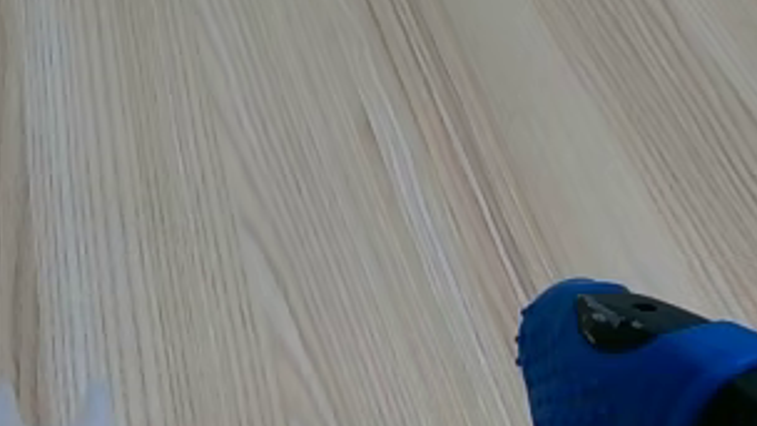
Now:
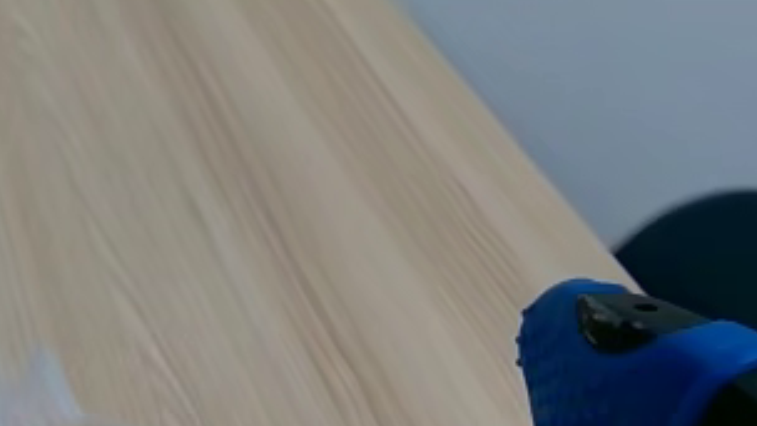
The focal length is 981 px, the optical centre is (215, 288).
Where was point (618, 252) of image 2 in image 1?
out of view
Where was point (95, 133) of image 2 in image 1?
[245, 21]
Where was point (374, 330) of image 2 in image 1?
hidden
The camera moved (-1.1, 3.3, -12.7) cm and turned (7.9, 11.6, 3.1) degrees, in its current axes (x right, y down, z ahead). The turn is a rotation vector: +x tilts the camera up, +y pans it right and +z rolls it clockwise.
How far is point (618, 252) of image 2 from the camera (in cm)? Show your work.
Match in image 1: out of view, so can't triangulate
Depth by eye ≈ 60.8 cm
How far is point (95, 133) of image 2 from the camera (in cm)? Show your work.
Match in image 1: (245, 21)
Lens distortion: small
Without the rotation = (245, 21) rotated by (-7.9, -11.6, -3.1) degrees = (36, 163)
Disparity in x = 36 − 95 = -59 px
Pixels from centre = 36 − 215 = -179 px
Depth = (focal length × move right − pixels from centre × move ahead) / disparity = (981 × (-1.1) − (-179) × (-12.7)) / (-59) = (-1079.1 − 2273.3) / (-59) = -3352.4 / (-59) = 56.8 cm
